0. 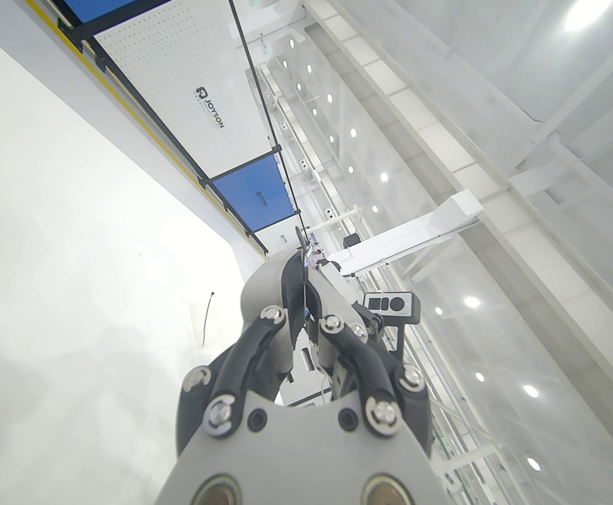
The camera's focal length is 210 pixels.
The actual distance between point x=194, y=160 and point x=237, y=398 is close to 2.1 m.
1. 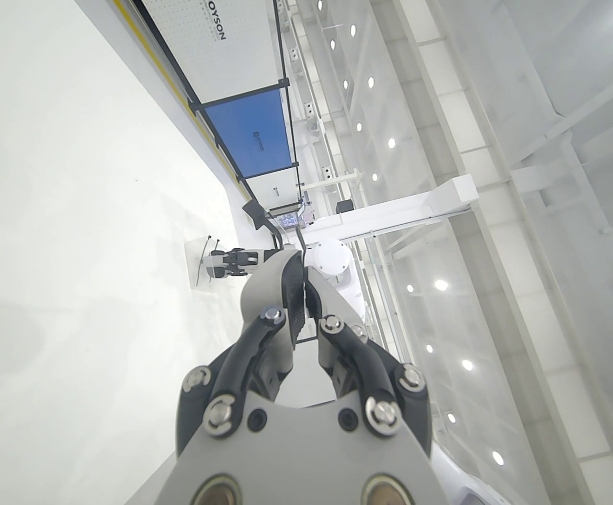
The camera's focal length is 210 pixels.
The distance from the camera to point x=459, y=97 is 2.6 m.
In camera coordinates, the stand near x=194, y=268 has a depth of 0.4 m.
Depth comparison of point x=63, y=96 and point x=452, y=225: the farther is point x=452, y=225.
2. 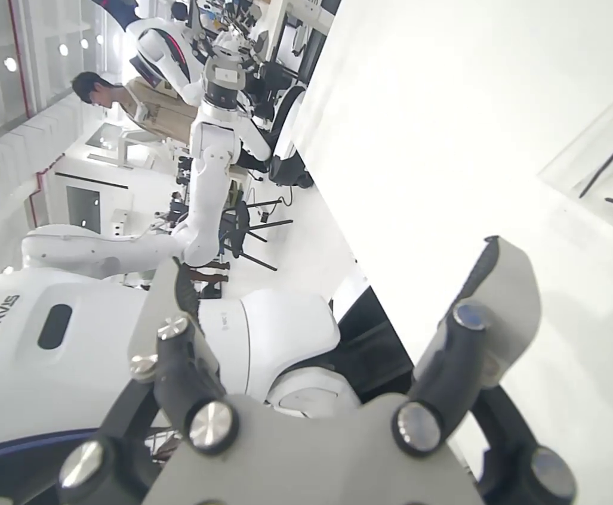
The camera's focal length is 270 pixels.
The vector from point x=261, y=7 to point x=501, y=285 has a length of 2.2 m.
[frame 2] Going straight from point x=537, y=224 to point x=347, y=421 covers 0.2 m.
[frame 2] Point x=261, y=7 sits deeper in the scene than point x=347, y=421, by 1.6 m.
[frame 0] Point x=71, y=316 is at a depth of 0.2 m.
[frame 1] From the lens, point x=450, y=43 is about 2.7 m away.
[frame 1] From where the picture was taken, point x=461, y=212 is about 2.7 m away.
